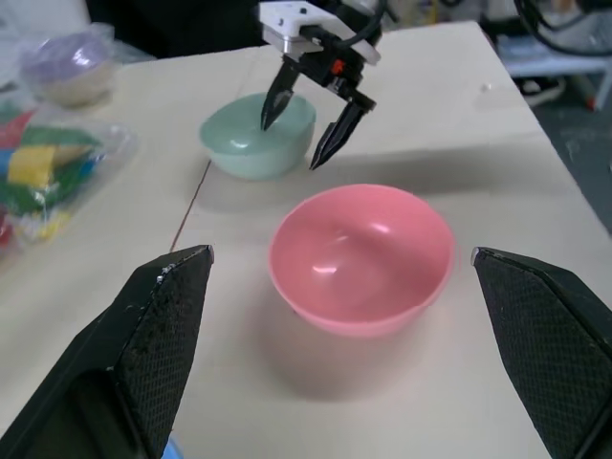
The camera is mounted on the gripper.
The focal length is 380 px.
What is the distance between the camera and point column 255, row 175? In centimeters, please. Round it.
Maybe 39 centimeters.

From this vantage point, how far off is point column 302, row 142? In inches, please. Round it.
The camera is 15 inches from point column 302, row 142.

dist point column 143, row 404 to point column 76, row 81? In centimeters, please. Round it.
Roughly 60 centimeters in a straight line.

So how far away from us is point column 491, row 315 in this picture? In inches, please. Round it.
Around 4 inches.

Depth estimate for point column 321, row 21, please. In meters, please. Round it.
Around 0.27 meters.

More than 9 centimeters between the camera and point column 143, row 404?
No.

